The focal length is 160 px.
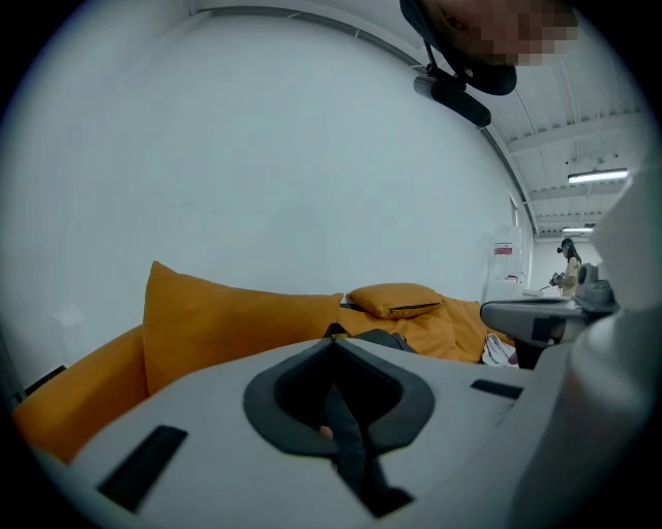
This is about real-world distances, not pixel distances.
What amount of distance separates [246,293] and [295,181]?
15.54 inches

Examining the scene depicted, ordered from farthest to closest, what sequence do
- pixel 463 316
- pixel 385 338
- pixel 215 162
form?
pixel 463 316 > pixel 215 162 > pixel 385 338

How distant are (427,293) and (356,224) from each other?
38.1 cm

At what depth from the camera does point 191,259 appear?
39.4 centimetres

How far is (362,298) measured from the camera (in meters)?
0.499

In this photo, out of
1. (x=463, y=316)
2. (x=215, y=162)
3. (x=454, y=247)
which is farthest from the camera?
(x=454, y=247)

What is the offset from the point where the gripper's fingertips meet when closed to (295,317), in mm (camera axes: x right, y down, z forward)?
(-84, 66, 219)

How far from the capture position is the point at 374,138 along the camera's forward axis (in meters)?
0.586

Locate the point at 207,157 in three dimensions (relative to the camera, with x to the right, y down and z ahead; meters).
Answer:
(-0.411, -0.358, 0.381)

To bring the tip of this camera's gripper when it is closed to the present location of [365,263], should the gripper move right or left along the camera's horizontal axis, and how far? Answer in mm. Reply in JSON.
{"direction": "right", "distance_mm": 130}

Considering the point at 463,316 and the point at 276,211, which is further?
the point at 463,316

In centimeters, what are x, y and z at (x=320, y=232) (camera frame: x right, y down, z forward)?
(-3.4, -10.7, 52.9)

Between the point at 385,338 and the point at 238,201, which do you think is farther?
the point at 238,201

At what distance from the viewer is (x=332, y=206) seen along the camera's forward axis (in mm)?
538

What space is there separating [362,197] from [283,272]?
1.334 feet

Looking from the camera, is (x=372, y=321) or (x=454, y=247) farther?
(x=454, y=247)

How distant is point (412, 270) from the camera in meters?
0.676

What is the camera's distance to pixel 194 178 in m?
0.375

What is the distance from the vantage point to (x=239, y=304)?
0.977 ft

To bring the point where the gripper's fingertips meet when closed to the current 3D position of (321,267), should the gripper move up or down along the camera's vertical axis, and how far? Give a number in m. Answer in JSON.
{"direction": "up", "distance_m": 0.042}

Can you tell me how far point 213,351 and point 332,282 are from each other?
0.408 meters

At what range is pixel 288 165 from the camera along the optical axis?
18.81 inches

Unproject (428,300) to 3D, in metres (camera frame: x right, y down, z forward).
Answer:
(0.365, 0.135, 0.514)

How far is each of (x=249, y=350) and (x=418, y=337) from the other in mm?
454

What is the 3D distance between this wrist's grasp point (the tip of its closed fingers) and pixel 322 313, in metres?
0.261

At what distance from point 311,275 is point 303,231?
0.492ft

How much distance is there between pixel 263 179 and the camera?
0.455 meters
